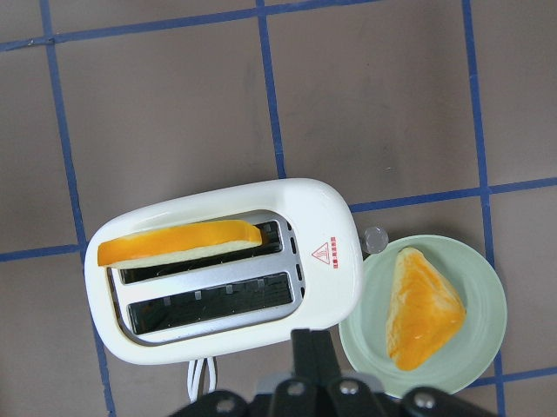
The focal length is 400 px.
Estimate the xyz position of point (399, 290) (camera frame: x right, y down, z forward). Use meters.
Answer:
(0.132, 0.097, 0.461)

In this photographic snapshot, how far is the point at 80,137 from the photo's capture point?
1.531 ft

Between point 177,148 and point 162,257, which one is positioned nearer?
point 162,257

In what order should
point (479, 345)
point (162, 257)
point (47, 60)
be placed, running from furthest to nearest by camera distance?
1. point (479, 345)
2. point (47, 60)
3. point (162, 257)

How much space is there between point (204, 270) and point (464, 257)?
0.321 metres

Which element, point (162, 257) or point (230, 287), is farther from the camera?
point (230, 287)

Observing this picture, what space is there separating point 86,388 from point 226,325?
0.289m

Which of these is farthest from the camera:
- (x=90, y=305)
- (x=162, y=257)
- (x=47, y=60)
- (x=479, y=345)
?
(x=479, y=345)

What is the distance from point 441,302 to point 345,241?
0.654 feet

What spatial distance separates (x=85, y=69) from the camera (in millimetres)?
461

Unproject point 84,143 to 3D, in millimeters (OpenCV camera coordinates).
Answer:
(-231, -72, 467)

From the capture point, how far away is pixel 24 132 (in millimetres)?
464

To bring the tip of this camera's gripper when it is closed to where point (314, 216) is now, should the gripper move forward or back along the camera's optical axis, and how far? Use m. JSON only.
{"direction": "forward", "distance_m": 0.158}

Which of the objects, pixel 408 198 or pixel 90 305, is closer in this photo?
pixel 90 305

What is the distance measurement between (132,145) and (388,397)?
0.428 metres

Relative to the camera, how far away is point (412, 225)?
0.490 meters

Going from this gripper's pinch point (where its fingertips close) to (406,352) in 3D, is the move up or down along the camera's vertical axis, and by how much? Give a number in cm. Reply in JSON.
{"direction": "down", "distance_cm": 10.9}

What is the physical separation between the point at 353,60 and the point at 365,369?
369 mm

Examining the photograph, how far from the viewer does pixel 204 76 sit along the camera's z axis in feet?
1.532

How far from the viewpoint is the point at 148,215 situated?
31.9cm

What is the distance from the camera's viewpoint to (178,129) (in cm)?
47.0

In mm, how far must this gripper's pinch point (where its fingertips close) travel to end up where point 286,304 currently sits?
165

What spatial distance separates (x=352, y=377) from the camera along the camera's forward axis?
0.117 metres

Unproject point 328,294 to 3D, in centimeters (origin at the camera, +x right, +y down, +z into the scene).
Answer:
(3.6, 7.0, 32.0)

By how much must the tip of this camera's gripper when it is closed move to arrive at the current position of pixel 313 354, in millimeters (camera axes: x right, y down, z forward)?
(-1, -10, -25)

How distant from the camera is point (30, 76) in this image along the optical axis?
0.459 m

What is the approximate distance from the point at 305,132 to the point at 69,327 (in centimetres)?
37.0
